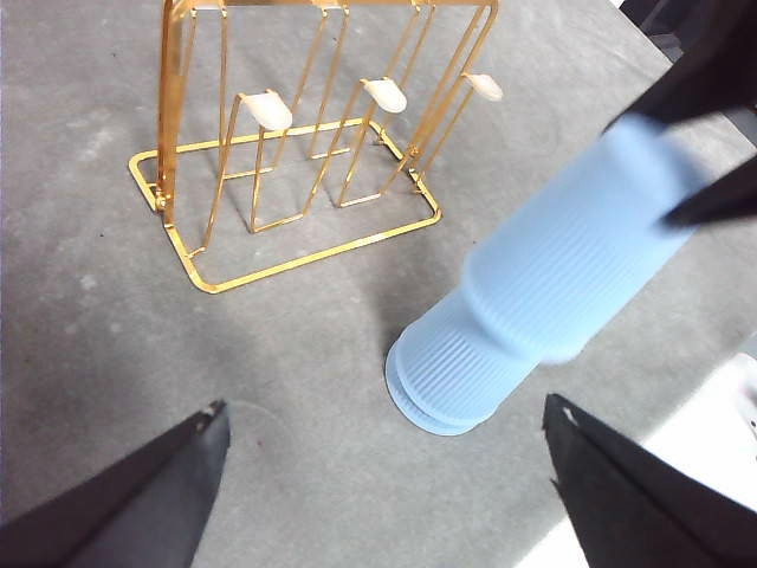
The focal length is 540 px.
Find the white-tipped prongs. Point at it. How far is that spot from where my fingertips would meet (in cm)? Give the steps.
Where the fingertips would meet: pixel (391, 413), depth ≈ 12.3 cm
White-tipped prongs: pixel (388, 94), depth ≈ 32.3 cm
Ahead = object depth - fingertip depth = 32.3 - 12.3 = 20.0 cm
Right of the fingertips ≈ 0.0 cm
Down from the fingertips ≈ -14.4 cm
Straight-line distance = √(ahead² + right² + down²) = √(20.0² + 0.0² + (-14.4)²) = 24.6 cm
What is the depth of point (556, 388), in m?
0.440
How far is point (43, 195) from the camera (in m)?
0.365
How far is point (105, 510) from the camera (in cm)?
7.9
